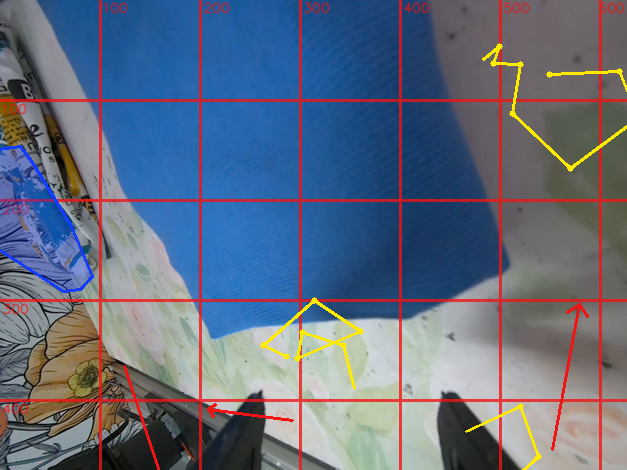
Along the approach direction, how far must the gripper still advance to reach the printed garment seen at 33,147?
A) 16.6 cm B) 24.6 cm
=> B
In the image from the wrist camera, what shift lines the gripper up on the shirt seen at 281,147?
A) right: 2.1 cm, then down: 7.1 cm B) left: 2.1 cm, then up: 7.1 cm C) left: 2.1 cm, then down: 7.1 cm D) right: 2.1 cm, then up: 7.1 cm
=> B
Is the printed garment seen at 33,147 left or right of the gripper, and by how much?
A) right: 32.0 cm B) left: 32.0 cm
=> B
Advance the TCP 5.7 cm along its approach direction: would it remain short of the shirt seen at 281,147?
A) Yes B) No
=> B
